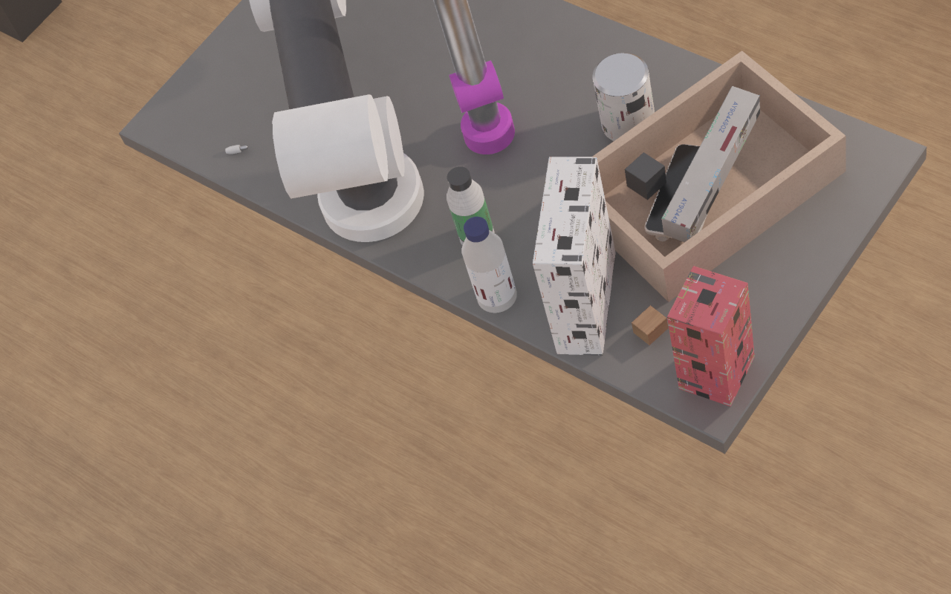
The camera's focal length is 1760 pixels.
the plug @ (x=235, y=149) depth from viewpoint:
2.5 m
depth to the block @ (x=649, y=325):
2.2 m
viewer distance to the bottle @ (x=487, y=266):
2.2 m
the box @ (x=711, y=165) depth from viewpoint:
2.2 m
